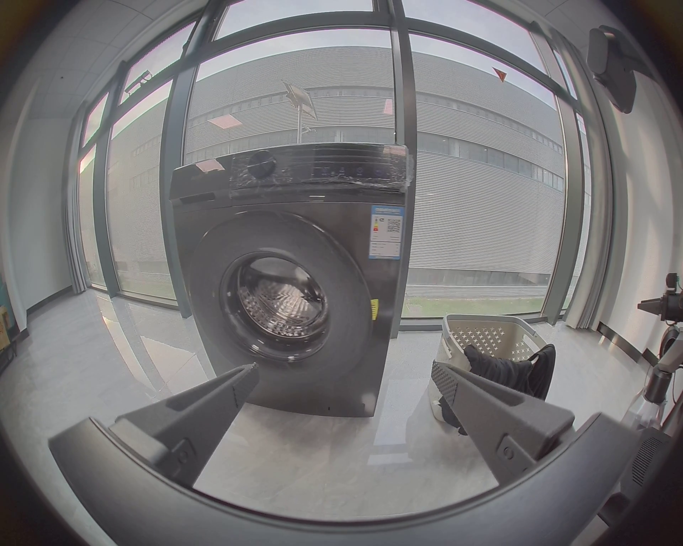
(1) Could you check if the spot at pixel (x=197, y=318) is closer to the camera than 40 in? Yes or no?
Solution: Yes.
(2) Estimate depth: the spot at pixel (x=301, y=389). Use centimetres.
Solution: 52 cm.
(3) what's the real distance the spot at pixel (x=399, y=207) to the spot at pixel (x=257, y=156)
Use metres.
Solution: 0.31 m.
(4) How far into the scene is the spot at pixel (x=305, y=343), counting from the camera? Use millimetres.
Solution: 494 mm.
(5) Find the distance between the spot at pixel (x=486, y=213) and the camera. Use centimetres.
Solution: 92 cm.
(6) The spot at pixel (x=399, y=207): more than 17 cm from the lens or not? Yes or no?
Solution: Yes.
